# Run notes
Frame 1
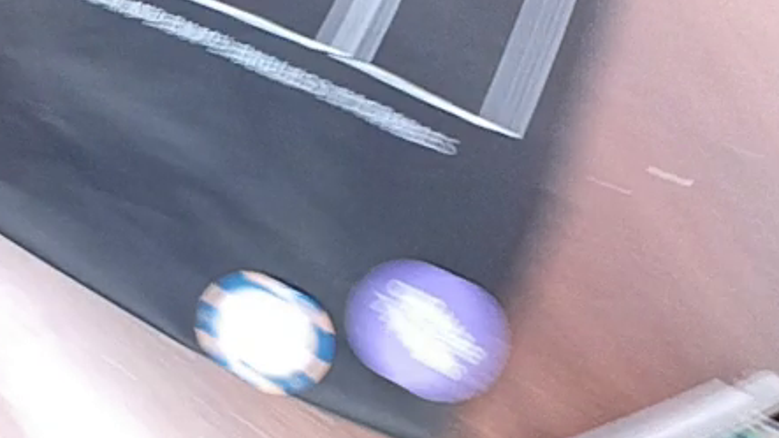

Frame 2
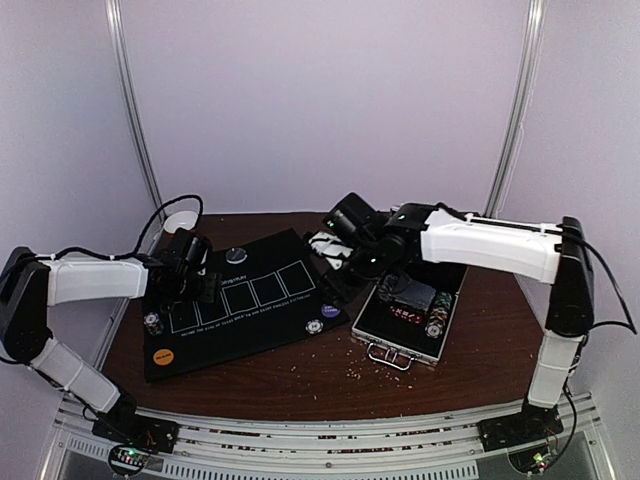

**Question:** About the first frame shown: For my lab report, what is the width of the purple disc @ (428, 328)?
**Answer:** 4.6 centimeters

